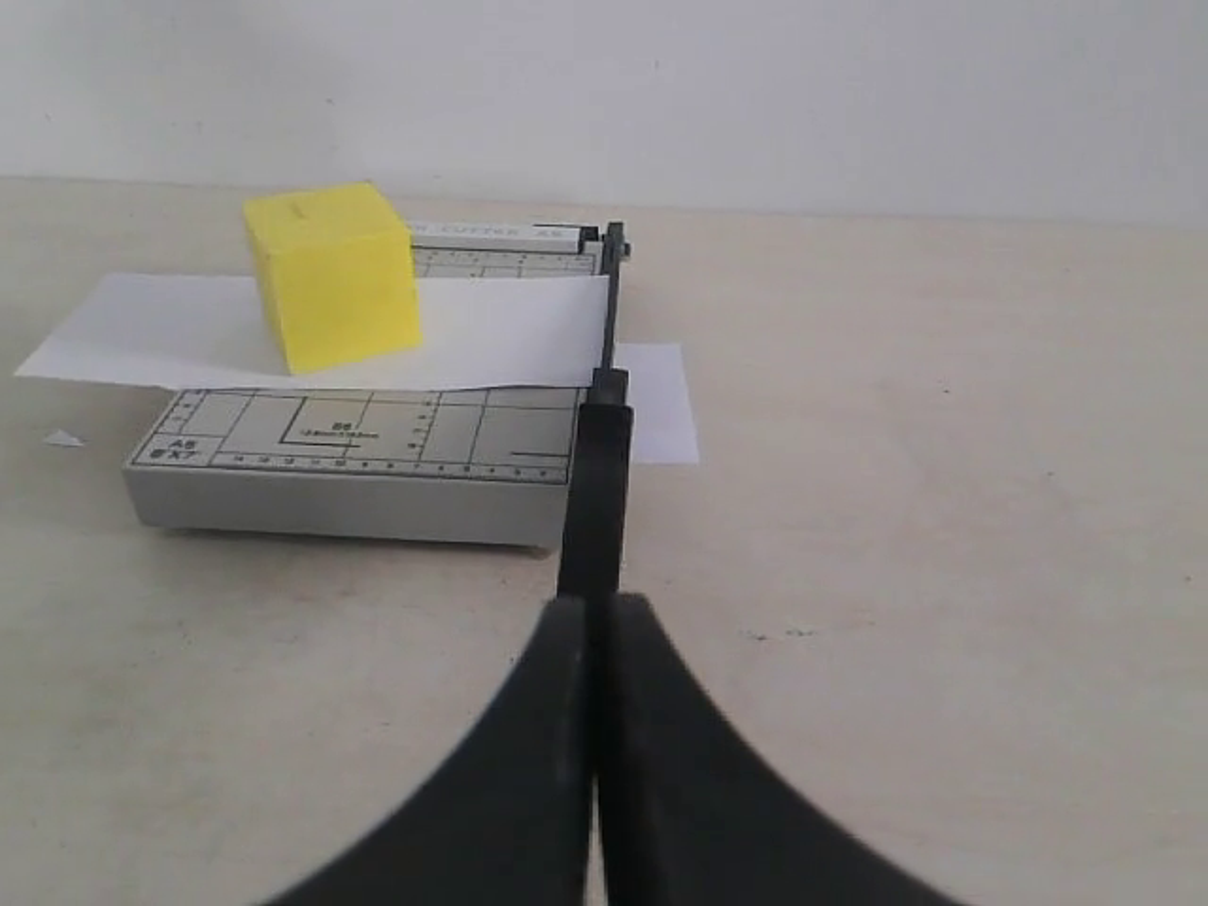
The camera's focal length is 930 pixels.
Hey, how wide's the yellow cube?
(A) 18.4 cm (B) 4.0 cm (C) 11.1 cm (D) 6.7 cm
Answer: (D)
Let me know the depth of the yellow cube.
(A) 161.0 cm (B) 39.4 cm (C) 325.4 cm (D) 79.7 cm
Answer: (B)
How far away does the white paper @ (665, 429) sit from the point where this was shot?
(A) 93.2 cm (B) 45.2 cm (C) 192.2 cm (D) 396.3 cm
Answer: (B)
